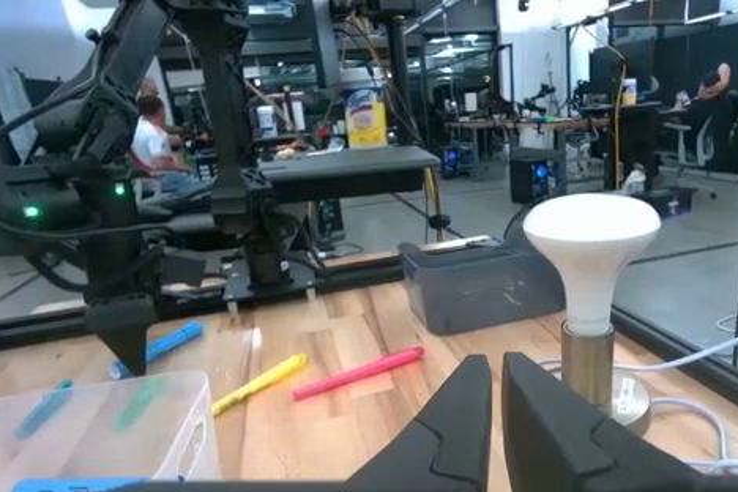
If someone looked at this image through the back of the sheet, on which side of the lamp @ x=590, y=229 would they see the slim pink plastic marker @ x=409, y=355, right or left?

right

Starting at the camera, which would the arm touch after the shorter straight move, the lamp @ x=590, y=229 or the slim pink plastic marker @ x=409, y=355?

the lamp

Which is nearer the left edge of the frame, the lamp @ x=590, y=229 or the slim pink plastic marker @ x=409, y=355?

the slim pink plastic marker

A rangefinder aimed at the lamp @ x=590, y=229 accidentally measured the slim pink plastic marker @ x=409, y=355 instead. Is the resulting reading for the lamp @ x=590, y=229 too low or too high?

too high

